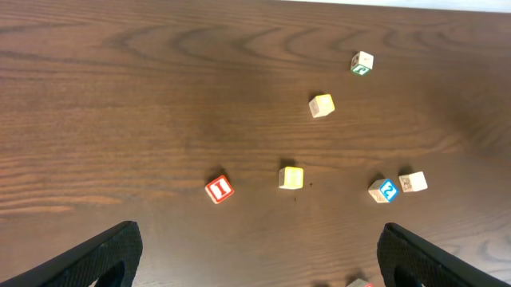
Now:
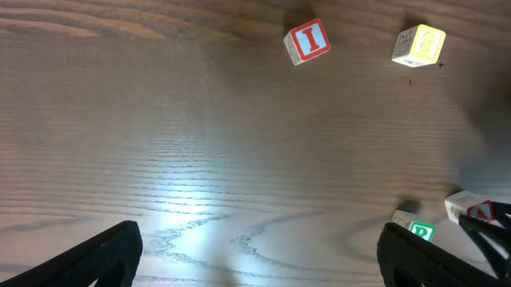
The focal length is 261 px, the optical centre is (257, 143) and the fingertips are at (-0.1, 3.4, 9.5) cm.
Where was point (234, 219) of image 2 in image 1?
out of view
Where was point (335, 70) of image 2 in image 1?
[243, 201]
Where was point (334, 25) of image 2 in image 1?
[237, 173]
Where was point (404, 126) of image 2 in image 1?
[299, 229]
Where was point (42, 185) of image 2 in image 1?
out of view
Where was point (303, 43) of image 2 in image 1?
[216, 192]
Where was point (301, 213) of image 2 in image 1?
out of view
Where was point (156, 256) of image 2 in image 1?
out of view
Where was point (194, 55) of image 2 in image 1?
[144, 209]
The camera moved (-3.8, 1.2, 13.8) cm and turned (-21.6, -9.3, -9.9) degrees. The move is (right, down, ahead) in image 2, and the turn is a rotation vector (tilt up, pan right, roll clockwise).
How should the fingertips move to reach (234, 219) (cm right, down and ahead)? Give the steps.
Same point in image 1: out of view, so can't triangulate
Depth ≈ 28.3 cm
Right of the camera = (x - centre x) × depth / focal length = (234 - 257) × 28.3 / 261 = -2.5 cm
Down from the camera = (y - centre y) × depth / focal length = (219 - 143) × 28.3 / 261 = 8.2 cm
From the fingertips = (right, down, depth) - fingertips = (-2.5, 8.2, 28.3) - (-0.1, 3.4, 9.5) = (-2.4, 4.8, 18.8) cm
Between the fingers? no
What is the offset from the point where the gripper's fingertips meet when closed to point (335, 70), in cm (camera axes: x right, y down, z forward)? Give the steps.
Same point in image 1: (243, 201)
Lens distortion: small
With the camera's turn undone = (243, 201) rotated by (21.6, 9.3, 9.9) degrees = (285, 102)
Parallax in x = 285 - 335 = -50 px
Pixels from centre = 285 - 257 = 28 px
Depth = (focal length × move right - pixels from centre × move ahead) / parallax = (261 × (-3.8) - 28 × 13.8) / (-50) = (-991.8 - 386.4) / (-50) = -1378.2 / (-50) = 27.6 cm
Right of the camera = (x - centre x) × depth / focal length = (335 - 257) × 27.6 / 261 = 8.2 cm
Down from the camera = (y - centre y) × depth / focal length = (70 - 143) × 27.6 / 261 = -7.7 cm
From the fingertips = (right, down, depth) - fingertips = (8.2, -7.7, 27.6) - (-0.1, 3.4, 9.5) = (8.3, -11.1, 18.1) cm
Between the fingers? no
